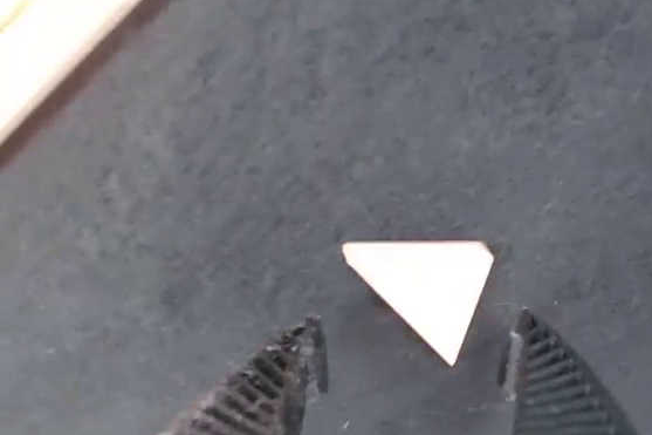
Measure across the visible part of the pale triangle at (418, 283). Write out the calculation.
Physical span ≈ 2.5 cm
Edges: (394, 309), (461, 240)
Apparent span = √((461 − 394)² + (309 − 240)²) = 96 px
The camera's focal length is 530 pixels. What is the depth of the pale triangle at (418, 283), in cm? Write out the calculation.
Depth = focal length × physical span / apparent span = 530 × 2.5 / 96 = 13.8 cm
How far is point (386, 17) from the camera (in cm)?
10.8
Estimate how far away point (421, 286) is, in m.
0.14
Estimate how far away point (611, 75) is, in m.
0.12
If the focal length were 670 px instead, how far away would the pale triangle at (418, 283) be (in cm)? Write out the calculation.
Depth = focal length × physical span / apparent span = 670 × 2.5 / 96 = 17.4 cm
